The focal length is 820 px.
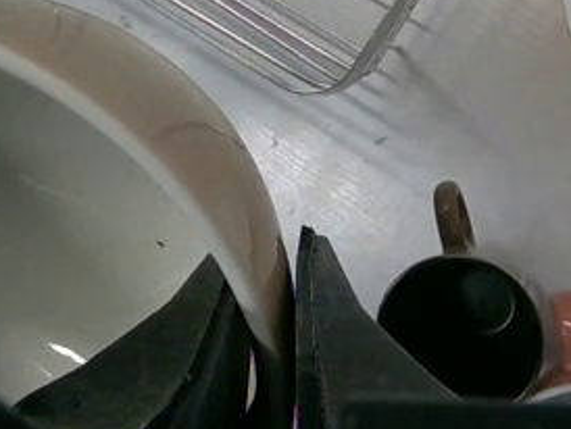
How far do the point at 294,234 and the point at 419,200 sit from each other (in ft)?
0.23

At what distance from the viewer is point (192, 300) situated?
109 mm

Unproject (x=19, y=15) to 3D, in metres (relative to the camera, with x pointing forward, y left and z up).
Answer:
(0.113, 0.037, 0.028)

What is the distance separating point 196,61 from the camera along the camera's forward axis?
17.96 inches

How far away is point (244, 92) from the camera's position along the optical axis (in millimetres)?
449

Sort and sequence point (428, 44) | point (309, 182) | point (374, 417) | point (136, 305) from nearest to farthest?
1. point (374, 417)
2. point (136, 305)
3. point (428, 44)
4. point (309, 182)

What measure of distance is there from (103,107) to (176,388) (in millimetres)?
39

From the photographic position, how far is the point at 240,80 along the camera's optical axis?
1.472 ft

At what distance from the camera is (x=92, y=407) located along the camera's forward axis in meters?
0.08

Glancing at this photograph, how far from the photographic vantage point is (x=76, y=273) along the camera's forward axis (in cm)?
18.0

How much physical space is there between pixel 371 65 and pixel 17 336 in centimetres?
25.4

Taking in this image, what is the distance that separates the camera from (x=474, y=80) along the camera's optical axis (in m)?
0.40

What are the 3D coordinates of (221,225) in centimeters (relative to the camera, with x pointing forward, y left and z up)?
(11.0, 0.8, -0.1)

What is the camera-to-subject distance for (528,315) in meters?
0.33

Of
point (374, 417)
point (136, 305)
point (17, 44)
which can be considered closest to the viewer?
point (374, 417)

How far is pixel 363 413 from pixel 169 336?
0.06 metres

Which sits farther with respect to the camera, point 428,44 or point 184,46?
point 184,46

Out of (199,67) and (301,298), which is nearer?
(301,298)

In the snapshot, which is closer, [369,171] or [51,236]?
[51,236]

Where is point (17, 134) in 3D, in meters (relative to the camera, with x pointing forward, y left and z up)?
(0.167, 0.054, 0.016)

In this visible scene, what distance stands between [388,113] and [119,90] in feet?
1.06

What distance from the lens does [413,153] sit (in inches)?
16.47

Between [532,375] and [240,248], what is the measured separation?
0.24 meters
